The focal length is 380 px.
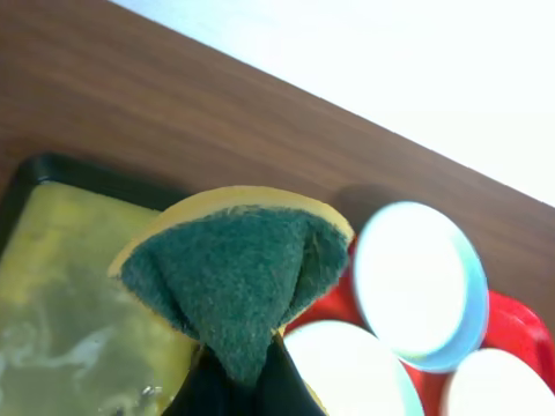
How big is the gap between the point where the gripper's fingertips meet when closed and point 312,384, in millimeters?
300

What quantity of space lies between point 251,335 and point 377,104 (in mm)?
524

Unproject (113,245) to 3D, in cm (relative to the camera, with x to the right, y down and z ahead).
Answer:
(-14.8, 3.4, 32.8)

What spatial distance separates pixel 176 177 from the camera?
38.8cm

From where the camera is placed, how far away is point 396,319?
43.0 centimetres

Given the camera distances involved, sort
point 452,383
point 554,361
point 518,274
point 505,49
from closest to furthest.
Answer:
point 452,383, point 505,49, point 554,361, point 518,274

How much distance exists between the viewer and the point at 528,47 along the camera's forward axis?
454mm

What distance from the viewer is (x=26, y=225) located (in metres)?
0.301

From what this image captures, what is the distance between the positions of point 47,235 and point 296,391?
1.036 ft

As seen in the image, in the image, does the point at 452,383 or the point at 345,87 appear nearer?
the point at 452,383

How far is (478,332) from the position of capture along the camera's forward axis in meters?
0.456

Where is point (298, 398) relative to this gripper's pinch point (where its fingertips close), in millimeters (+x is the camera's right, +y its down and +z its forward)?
(12, -4, -35)

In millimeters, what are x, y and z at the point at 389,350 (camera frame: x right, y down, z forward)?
(113, 146, 392)

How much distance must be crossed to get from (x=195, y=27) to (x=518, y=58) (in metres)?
0.393

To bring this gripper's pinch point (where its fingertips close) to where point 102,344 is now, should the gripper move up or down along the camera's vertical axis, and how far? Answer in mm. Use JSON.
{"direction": "down", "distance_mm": 77}

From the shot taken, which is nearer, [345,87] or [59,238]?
[59,238]

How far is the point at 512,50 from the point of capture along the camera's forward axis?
0.457 m

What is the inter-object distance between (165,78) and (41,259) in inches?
9.82

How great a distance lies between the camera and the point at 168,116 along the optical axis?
414 mm

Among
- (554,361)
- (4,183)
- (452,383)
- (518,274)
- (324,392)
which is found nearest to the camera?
(4,183)

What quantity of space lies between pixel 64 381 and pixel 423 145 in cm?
56.2

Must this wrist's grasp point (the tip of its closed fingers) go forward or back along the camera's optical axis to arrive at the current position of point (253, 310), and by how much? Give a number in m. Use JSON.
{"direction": "back", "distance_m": 0.020}

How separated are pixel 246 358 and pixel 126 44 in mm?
456

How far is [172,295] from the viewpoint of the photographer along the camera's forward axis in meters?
0.081

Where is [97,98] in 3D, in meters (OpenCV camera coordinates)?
(-0.191, -0.116, 0.383)

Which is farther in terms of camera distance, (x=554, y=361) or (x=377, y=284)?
(x=554, y=361)

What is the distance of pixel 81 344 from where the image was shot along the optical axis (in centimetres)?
28.6
